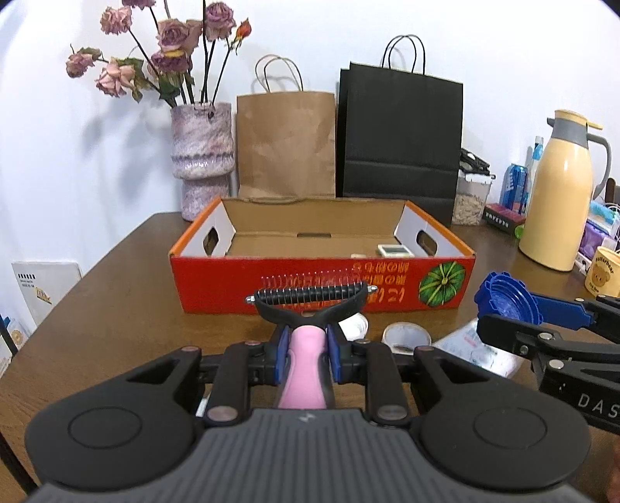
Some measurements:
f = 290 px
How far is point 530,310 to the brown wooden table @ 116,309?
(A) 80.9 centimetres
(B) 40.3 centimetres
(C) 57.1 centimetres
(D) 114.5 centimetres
B

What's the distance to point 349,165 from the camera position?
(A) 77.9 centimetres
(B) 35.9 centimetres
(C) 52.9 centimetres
C

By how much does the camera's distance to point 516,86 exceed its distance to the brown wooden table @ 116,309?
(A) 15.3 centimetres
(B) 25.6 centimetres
B

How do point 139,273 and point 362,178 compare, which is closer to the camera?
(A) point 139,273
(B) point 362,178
A

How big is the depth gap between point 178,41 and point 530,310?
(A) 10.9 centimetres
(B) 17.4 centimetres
B

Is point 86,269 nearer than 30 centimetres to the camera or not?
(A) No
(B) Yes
A

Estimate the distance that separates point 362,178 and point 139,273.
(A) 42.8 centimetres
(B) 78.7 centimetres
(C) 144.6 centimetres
A

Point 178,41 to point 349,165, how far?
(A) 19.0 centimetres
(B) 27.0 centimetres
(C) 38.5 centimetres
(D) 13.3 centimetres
C

